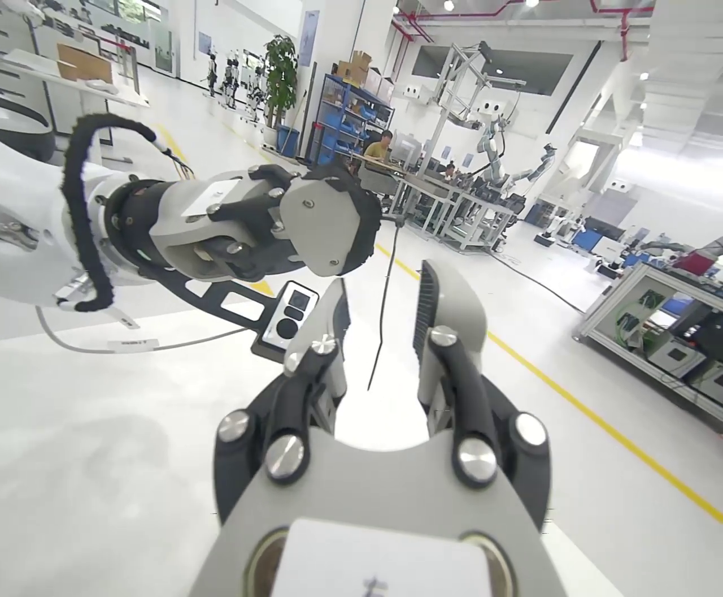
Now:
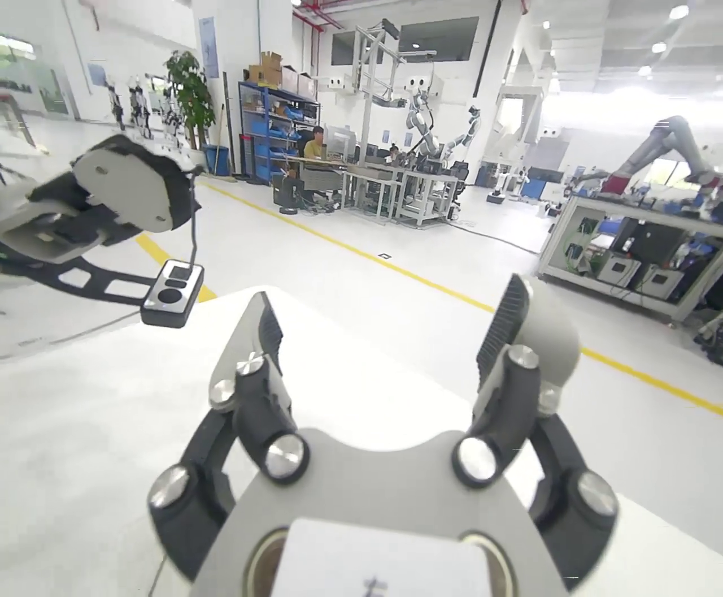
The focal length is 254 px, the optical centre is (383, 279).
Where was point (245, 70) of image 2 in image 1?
[334, 64]
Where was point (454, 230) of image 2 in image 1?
[496, 263]
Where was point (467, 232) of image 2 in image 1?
[509, 268]
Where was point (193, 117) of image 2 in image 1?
[276, 97]
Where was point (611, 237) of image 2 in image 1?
[673, 318]
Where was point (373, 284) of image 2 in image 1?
[406, 299]
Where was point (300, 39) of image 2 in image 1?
[389, 44]
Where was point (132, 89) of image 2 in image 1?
[230, 61]
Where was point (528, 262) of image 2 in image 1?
[570, 318]
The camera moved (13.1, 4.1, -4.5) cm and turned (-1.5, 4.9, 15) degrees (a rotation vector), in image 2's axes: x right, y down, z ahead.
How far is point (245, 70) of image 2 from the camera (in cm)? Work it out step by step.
Match in image 1: (334, 64)
Lens distortion: small
Without the rotation = (334, 64) rotated by (1.5, -4.9, -15) degrees = (252, 70)
Disparity in x = 252 - 245 = 7 px, too small to triangulate
Estimated depth ≈ 415.5 cm
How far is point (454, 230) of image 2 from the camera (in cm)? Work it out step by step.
Match in image 1: (496, 263)
Lens distortion: small
Without the rotation = (496, 263) rotated by (1.5, -4.9, -15) degrees = (463, 232)
Disparity in x = 463 - 454 = 9 px, too small to triangulate
Estimated depth ≈ 419.4 cm
